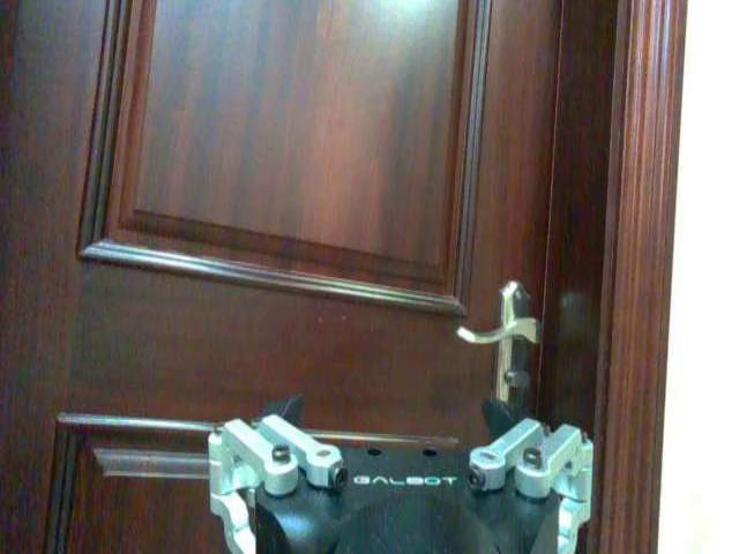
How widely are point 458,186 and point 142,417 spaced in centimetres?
42.5

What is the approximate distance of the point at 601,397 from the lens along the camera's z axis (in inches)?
16.53

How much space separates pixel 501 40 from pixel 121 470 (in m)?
0.611

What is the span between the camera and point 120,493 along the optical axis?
39.2 centimetres

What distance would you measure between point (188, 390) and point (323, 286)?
171mm

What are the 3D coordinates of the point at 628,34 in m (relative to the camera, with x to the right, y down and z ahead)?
(0.301, -0.220, 0.439)

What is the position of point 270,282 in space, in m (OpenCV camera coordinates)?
(-0.120, 0.001, 0.432)

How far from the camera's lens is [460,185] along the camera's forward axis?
49.6cm

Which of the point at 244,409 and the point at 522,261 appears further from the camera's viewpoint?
the point at 522,261

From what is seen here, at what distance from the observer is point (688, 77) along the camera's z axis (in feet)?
1.536

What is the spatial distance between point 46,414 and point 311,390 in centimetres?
26.6

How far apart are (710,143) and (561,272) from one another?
0.221 m

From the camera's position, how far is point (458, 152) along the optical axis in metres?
0.497

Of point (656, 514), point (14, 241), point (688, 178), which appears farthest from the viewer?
point (688, 178)

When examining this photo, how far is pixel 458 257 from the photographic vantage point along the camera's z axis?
49.2 centimetres

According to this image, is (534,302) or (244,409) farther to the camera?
(534,302)

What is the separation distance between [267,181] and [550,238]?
37.7 cm

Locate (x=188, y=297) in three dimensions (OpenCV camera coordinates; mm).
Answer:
(-205, 13, 411)

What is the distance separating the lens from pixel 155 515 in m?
0.400

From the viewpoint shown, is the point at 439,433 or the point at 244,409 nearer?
the point at 244,409

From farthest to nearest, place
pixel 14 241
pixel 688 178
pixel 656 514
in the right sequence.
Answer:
pixel 688 178, pixel 656 514, pixel 14 241

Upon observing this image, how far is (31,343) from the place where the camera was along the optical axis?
1.232 feet

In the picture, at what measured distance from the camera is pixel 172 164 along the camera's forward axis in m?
0.414
